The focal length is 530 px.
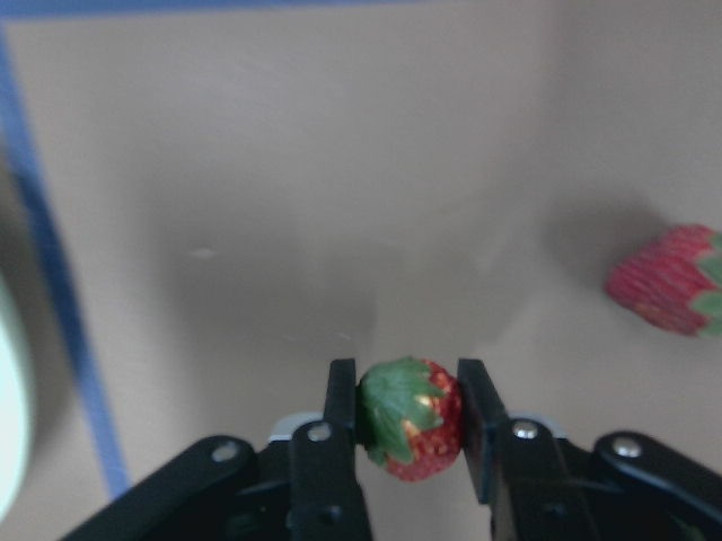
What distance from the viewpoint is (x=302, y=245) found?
0.170 m

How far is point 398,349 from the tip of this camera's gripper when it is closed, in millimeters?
25

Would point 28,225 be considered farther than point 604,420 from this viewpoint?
No

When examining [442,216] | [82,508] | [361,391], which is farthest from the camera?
[82,508]

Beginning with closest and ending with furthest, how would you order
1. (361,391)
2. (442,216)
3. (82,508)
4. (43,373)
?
(361,391), (442,216), (43,373), (82,508)

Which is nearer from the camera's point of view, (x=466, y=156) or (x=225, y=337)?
(x=466, y=156)

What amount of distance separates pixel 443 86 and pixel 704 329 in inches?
3.92

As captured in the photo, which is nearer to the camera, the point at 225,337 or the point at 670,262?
the point at 670,262

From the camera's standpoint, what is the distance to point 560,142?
15.6cm

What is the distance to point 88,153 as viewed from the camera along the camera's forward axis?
0.161 m

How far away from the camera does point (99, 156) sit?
161mm

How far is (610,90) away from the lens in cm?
15.1

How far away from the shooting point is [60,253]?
6.78 inches

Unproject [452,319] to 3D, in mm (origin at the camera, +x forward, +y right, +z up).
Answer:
(178, 28, -17)

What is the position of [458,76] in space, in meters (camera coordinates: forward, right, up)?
(0.150, 0.025, 0.055)

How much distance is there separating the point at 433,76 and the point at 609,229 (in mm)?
73

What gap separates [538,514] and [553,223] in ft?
0.342

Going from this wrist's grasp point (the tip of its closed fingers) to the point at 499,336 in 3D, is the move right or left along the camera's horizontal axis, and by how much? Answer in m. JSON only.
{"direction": "right", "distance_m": 0.032}

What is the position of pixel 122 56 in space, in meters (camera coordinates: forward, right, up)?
(0.151, -0.071, 0.061)

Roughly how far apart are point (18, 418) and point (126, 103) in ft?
0.360

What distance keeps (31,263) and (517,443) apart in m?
0.160

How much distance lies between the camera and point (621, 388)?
18.5cm

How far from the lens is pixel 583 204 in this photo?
6.40 inches

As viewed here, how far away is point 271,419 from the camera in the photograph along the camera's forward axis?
0.194 meters

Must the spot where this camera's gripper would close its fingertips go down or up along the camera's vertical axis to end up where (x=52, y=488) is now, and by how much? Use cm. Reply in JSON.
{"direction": "down", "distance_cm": 4.8}

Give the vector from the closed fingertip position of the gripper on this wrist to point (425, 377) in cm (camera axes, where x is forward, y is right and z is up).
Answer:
(-2.2, 0.3, 1.0)
